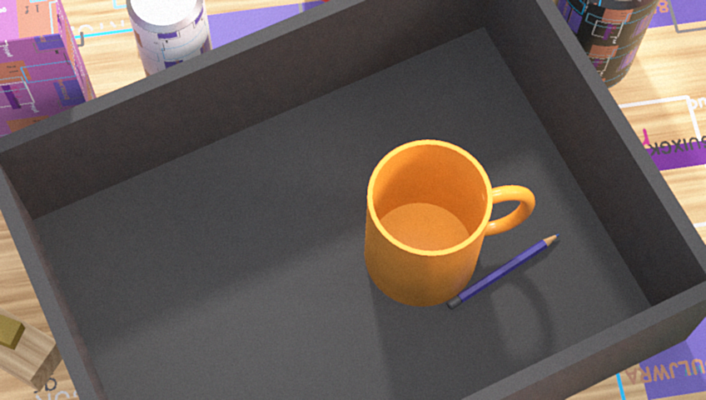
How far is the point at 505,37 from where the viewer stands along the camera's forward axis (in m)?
1.010

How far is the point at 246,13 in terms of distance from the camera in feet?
3.450

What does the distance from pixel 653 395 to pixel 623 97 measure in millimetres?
236

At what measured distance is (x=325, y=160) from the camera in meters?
1.000

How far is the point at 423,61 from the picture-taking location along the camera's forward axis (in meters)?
1.034

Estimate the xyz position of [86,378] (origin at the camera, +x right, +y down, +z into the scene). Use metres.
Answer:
(-0.164, 0.110, 0.814)

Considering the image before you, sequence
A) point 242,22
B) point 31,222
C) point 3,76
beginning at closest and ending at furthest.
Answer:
point 3,76
point 31,222
point 242,22

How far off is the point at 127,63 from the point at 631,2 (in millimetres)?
389

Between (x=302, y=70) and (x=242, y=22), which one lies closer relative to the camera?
(x=302, y=70)

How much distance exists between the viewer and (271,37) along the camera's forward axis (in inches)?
35.70

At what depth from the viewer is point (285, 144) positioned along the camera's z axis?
1.005 m

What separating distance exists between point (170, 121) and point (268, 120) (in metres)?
0.096

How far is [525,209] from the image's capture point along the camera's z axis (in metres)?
0.919

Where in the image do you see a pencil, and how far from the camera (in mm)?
[499,272], 960 mm

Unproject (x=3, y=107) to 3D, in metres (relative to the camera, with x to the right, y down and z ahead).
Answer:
(-0.243, -0.064, 0.921)

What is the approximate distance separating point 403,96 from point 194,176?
6.78 inches

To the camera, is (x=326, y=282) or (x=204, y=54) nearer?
(x=204, y=54)

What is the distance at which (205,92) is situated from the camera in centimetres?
92.9
